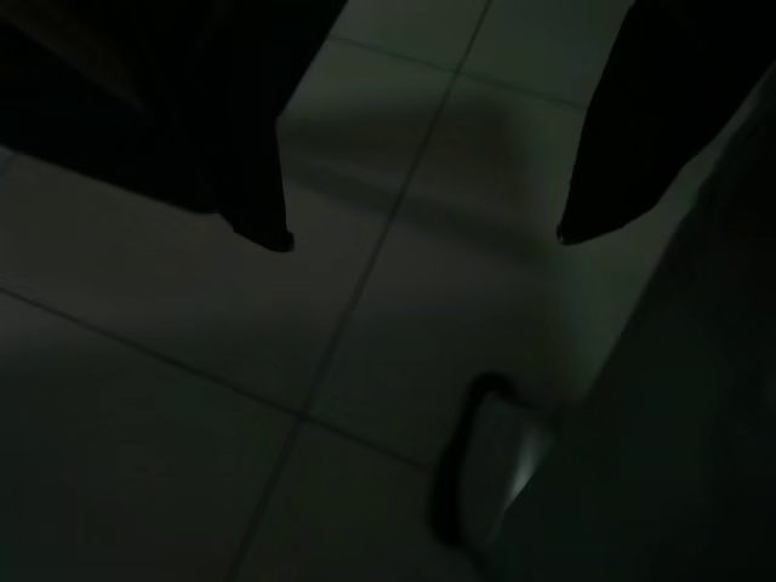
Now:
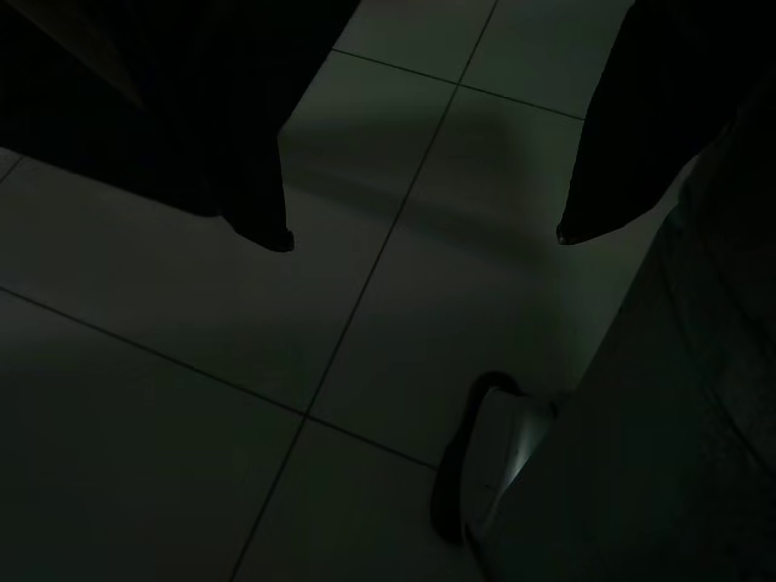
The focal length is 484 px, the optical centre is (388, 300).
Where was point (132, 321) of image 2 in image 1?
[129, 322]
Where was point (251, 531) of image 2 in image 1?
[248, 531]
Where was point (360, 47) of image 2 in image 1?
[356, 35]
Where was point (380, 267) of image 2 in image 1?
[375, 265]
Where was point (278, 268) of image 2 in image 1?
[273, 267]
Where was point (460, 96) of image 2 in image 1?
[458, 85]
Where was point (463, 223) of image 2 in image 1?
[461, 219]
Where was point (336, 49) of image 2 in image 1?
[329, 39]
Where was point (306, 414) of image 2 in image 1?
[301, 414]
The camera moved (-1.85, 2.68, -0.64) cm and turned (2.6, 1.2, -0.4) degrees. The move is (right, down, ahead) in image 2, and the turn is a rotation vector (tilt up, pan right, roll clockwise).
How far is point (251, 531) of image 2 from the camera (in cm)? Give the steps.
Match in image 1: (248, 531)
Lens distortion: small
With the camera's turn undone = (248, 531) rotated by (-2.6, -1.2, 0.4) degrees = (232, 559)
Disparity in y = 559 - 531 = 28 px
Pixels from centre = 559 - 300 = 259 px
Depth = (focal length * move down - pixels from centre * move ahead) / disparity = (484 * 2.68 - 259 * (-0.64)) / 28 = (1297.12 - (-165.76)) / 28 = 1462.88 / 28 = 52.2 cm
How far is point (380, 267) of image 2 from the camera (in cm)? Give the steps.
Match in image 1: (375, 265)
Lens distortion: small
With the camera's turn undone = (375, 265) rotated by (-2.6, -1.2, 0.4) degrees = (365, 287)
Disparity in y = 287 - 267 = 20 px
Pixels from centre = 287 - 300 = -13 px
Depth = (focal length * move down - pixels from centre * move ahead) / disparity = (484 * 2.68 - (-13) * (-0.64)) / 20 = (1297.12 - 8.32) / 20 = 1288.8 / 20 = 64.4 cm
